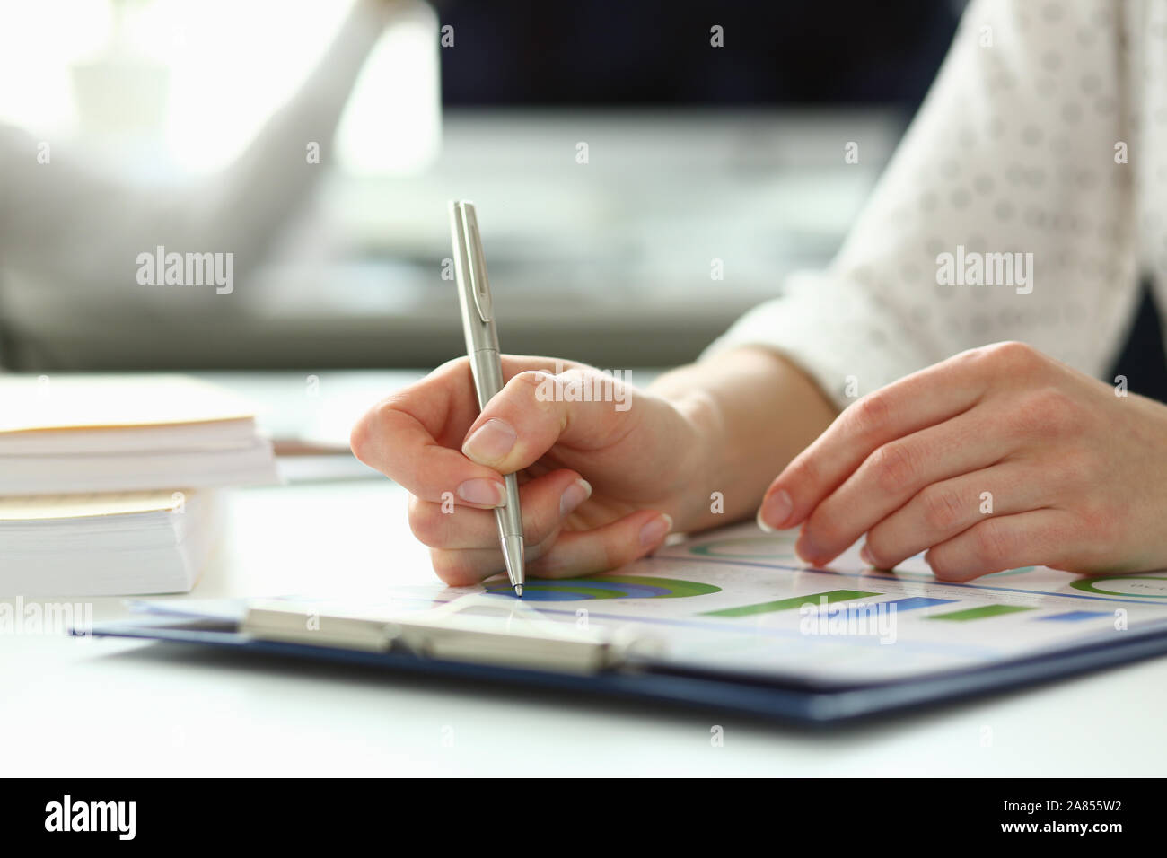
**How much is the width of the silver pen @ <485, 361>?**
0.9 cm

**Find the distance between the pen clip @ <477, 263> and the camera.**
56.4 cm

**How long would the clipboard clip @ <450, 634> be if I held it up to a ruler?**
11.2 cm

**The silver pen @ <485, 361> or the pen clip @ <477, 263>: which one's larger?**
The silver pen

**If I'm looking through this camera, how far away is the silver pen @ <485, 361>?**
55.6 cm

